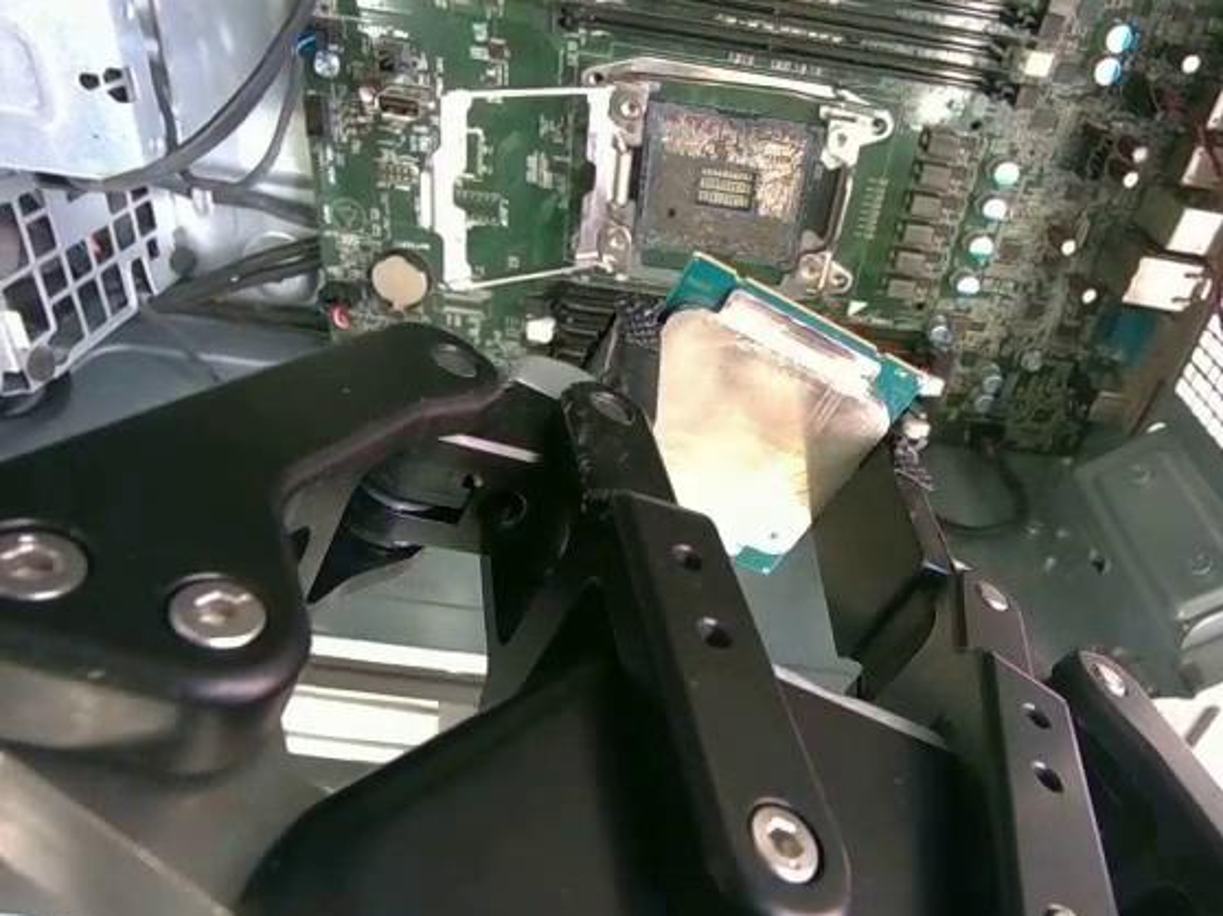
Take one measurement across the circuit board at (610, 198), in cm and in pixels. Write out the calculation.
Actual size ≈ 28.6 cm
Opposite edges: (318, 198), (1140, 198)
Size in the image = 1140 − 318 = 822 px
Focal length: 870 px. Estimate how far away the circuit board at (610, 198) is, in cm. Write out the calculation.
Depth = focal length × actual size ÷ size in the image = 870 × 28.6 ÷ 822 = 30.3 cm
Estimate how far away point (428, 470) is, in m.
0.103
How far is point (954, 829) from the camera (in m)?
0.077
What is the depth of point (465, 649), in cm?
22.6
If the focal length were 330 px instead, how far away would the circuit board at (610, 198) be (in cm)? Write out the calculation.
Depth = focal length × actual size ÷ size in the image = 330 × 28.6 ÷ 822 = 11.5 cm
